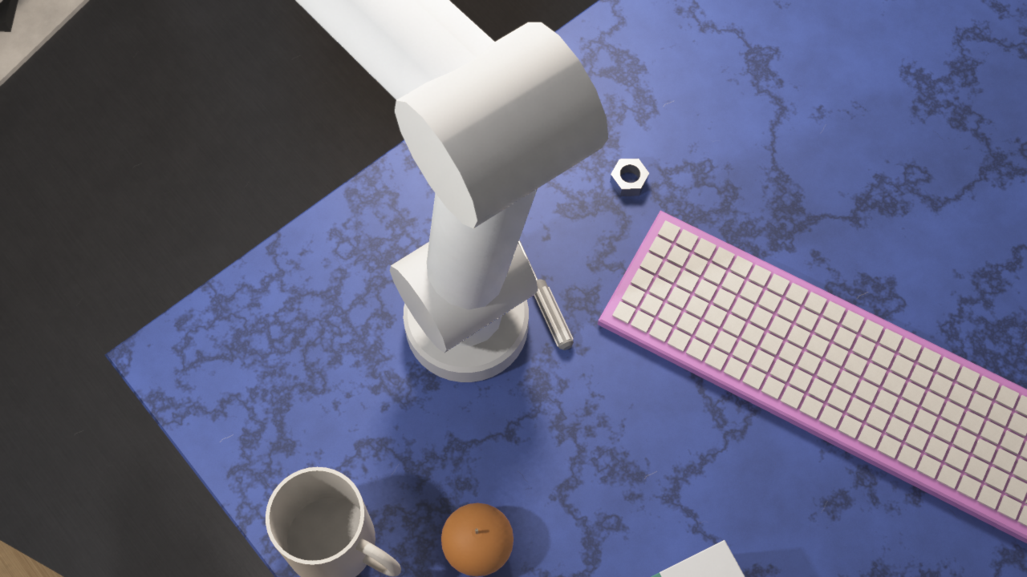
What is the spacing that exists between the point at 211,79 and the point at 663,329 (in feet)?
4.16

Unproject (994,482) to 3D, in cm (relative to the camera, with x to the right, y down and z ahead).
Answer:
(42.5, 17.1, 116.3)

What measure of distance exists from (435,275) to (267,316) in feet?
0.84

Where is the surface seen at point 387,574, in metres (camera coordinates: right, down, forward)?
(-0.107, 0.241, 1.111)

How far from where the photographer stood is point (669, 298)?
48.32 inches

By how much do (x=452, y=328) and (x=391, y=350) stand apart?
0.482 ft

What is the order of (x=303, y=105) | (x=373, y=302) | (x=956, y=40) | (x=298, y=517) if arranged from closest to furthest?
(x=298, y=517) → (x=373, y=302) → (x=956, y=40) → (x=303, y=105)

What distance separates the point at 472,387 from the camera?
1.21 meters

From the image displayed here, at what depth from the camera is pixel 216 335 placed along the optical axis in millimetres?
1228

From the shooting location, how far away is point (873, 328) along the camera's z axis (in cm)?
121.7

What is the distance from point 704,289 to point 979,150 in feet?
1.07

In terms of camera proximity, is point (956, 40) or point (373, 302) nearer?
point (373, 302)

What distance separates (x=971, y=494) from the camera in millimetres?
1159

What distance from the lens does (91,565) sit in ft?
6.30

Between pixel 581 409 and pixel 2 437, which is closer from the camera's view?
pixel 581 409

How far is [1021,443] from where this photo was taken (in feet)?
3.86

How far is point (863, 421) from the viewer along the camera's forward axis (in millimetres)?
1187
